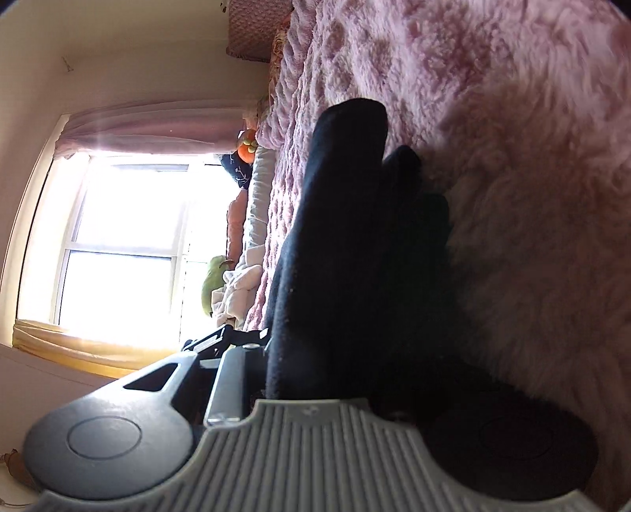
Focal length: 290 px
(1) What's the depth of the point at (x=241, y=219) in this frame?
Solution: 1.66 m.
(2) camera to the point at (x=240, y=110) distance pls
Solution: Depth: 1.52 m.
(3) Ranking the point at (x=109, y=95) and the point at (x=370, y=376) by distance from the camera, which comes out farther?
Solution: The more distant is the point at (x=109, y=95).
(4) Give me the depth of the point at (x=476, y=457).
Solution: That's 0.04 m.
(5) Find the distance between the point at (x=245, y=204) and the camera.
Solution: 1.70 m from the camera.
(6) What's the distance between the point at (x=109, y=95) and the point at (x=241, y=219)?
Solution: Close to 1.39 m.
(7) Find out if the point at (x=339, y=376) is farther than 0.03 m from the camera
Solution: yes
